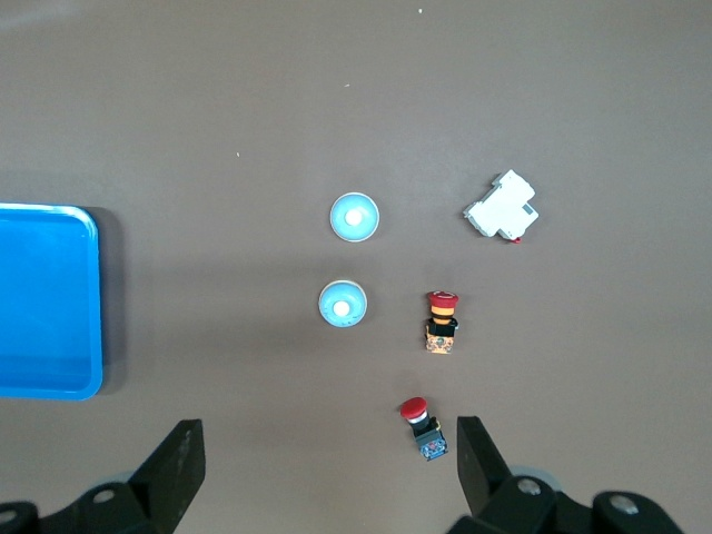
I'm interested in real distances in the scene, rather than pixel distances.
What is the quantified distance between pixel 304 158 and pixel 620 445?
1.926 ft

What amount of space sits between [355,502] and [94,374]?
405 mm

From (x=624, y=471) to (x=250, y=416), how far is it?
53.3 cm

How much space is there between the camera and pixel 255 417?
60.9 cm

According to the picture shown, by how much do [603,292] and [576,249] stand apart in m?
0.07

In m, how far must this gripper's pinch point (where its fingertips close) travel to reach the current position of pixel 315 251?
0.42

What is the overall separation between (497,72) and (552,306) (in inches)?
12.27

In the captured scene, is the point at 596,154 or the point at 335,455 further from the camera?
the point at 335,455

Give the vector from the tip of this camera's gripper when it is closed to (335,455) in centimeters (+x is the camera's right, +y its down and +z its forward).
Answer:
(-2.2, 20.7, 44.9)

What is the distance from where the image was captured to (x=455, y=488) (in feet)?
2.01

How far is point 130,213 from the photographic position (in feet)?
1.90

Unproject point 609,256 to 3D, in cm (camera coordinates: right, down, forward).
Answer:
(33.0, -1.6, 56.4)

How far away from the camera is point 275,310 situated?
1.931 ft

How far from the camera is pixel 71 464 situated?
2.061ft

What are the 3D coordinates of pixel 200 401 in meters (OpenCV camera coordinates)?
(-0.224, 0.188, 0.609)

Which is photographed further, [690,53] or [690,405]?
[690,405]

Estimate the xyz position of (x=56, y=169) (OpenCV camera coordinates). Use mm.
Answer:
(-407, -133, 573)

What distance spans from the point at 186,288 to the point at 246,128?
23.1 cm

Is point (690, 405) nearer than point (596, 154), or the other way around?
point (596, 154)

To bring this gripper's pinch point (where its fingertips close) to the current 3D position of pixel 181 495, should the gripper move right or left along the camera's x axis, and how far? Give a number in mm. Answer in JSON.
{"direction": "left", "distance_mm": 43}

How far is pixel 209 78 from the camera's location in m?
0.55

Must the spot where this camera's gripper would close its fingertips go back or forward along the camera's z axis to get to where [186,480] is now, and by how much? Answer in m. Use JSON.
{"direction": "back", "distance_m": 0.030}

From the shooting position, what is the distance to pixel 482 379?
0.59m

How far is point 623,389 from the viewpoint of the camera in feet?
1.92

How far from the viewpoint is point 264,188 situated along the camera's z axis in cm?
56.9
